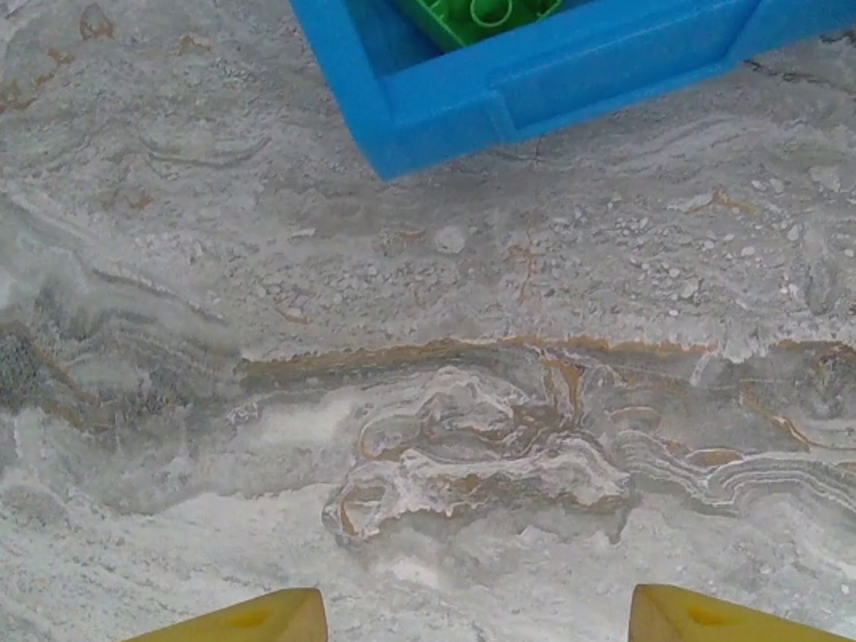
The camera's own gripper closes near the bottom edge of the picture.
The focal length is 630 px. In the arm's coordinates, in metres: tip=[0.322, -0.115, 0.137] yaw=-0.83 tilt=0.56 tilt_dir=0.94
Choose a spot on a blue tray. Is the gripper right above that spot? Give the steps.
Blue tray: at (420, 108)
Going straight down, the gripper lands at: (518, 524)
Gap right in the image ≈ -0.022 m
Gap up in the image ≈ 0.115 m
Image right, in the arm's axes = (cos(yaw), sin(yaw)) = (cos(-0.83), sin(-0.83)) = (0.675, -0.738)
Image up, in the arm's axes = (-sin(yaw), cos(yaw)) = (0.738, 0.675)
Move = gap right * image right + gap up * image up = -0.022 * (0.675, -0.738) + 0.115 * (0.738, 0.675) = (0.070, 0.094) m
Target = tip + move = (0.322, -0.115) + (0.070, 0.094) = (0.392, -0.021) m
Length of the move = sqrt(0.070^2 + 0.094^2) = 0.117 m
Lined up (within 0.02 m)? 0.117 >= 0.02, so no
